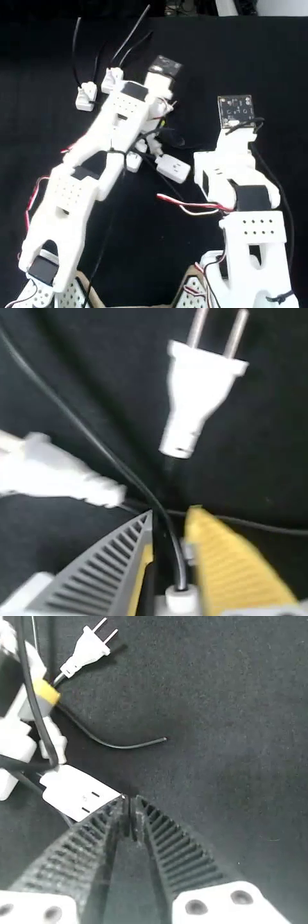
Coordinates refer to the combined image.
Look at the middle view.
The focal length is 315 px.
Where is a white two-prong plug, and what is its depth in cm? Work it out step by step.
Position in the image: (197, 378)
Opposite edges: (167, 380), (232, 385)
Apparent span = sqrt((232 - 167)**2 + (385 - 380)**2) = 65 px
Physical span ~ 2.0 cm
Distance = focal length * physical span / apparent span = 315 * 2.0 / 65 = 9.7 cm
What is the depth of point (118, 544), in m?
0.103
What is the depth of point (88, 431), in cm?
10.2
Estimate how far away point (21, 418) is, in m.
0.103
